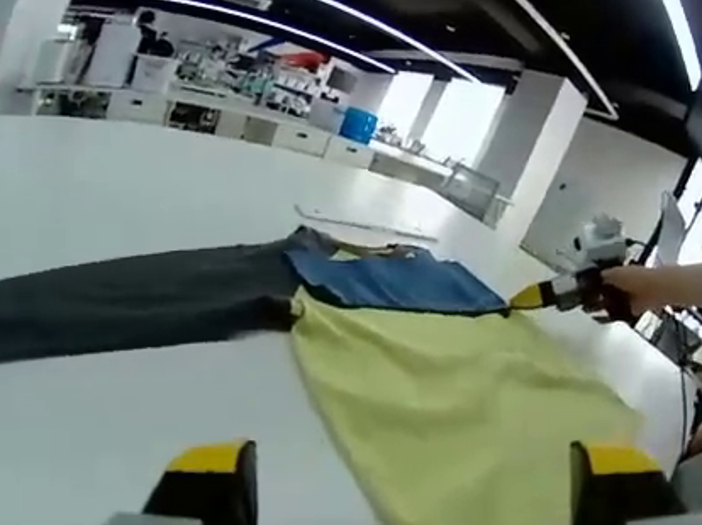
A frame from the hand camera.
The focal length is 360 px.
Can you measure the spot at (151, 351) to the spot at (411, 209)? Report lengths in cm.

77 cm

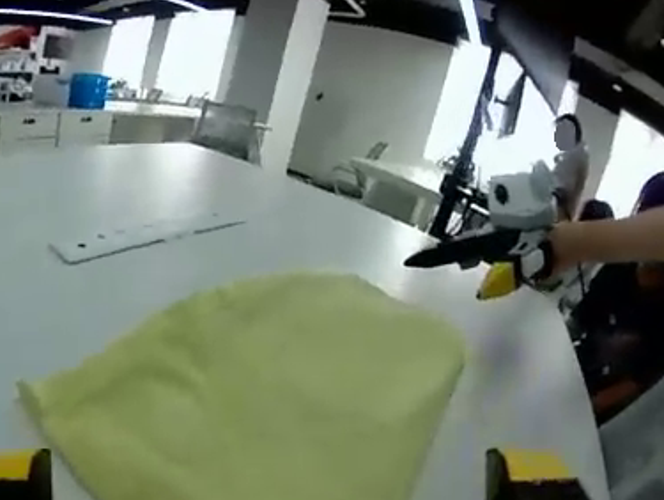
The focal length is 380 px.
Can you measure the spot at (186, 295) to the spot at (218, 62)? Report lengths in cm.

573 cm

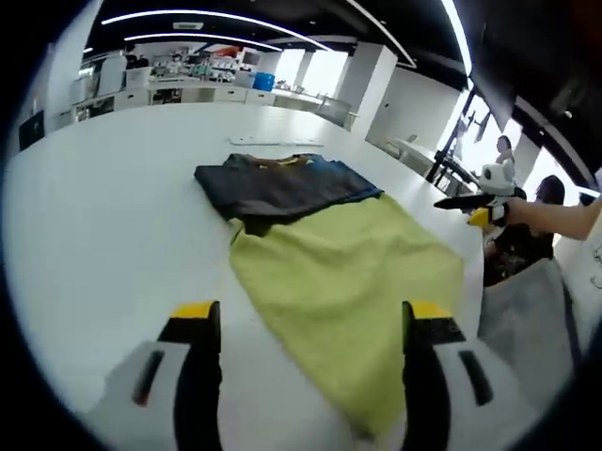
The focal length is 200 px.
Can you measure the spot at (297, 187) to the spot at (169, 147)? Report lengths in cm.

29 cm

